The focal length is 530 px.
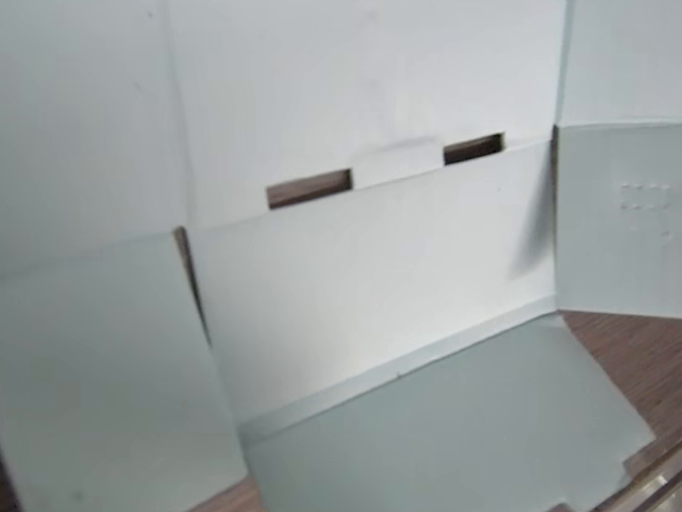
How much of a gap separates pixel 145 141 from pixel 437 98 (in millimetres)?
64

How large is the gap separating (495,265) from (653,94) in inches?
1.97

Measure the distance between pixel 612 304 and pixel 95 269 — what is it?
0.419ft

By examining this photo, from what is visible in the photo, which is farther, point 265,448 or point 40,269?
point 265,448

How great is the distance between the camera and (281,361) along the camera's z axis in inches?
4.43

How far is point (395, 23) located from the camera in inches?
4.30

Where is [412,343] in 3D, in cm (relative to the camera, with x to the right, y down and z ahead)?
(1.7, 2.1, 13.3)

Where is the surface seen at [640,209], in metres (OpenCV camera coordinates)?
(0.073, -0.010, 0.138)

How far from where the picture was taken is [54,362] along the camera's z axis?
0.084 meters

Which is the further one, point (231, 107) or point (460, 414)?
point (460, 414)

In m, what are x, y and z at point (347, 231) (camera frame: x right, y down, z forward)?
(0.001, -0.005, 0.115)

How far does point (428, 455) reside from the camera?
0.119 m

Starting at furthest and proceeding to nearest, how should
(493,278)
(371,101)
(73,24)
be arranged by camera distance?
(493,278)
(371,101)
(73,24)

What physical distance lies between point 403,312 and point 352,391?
0.022 meters

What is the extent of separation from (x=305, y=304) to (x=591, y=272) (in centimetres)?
8.0

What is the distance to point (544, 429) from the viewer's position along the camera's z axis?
12.9cm

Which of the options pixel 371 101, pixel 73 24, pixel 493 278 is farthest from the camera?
pixel 493 278

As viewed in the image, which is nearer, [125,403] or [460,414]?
[125,403]

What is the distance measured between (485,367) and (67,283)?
4.00 inches

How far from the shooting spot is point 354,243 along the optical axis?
0.116 m

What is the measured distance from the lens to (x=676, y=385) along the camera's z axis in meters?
0.237

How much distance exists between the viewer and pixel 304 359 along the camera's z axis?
116mm

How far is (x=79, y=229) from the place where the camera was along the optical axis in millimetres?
85
